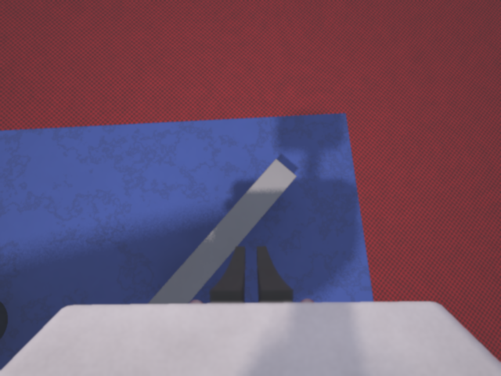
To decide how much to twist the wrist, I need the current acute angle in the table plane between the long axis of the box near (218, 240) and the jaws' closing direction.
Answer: 48°
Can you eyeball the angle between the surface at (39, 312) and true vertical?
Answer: 90°
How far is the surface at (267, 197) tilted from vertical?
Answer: 90°
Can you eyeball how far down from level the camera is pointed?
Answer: 80°
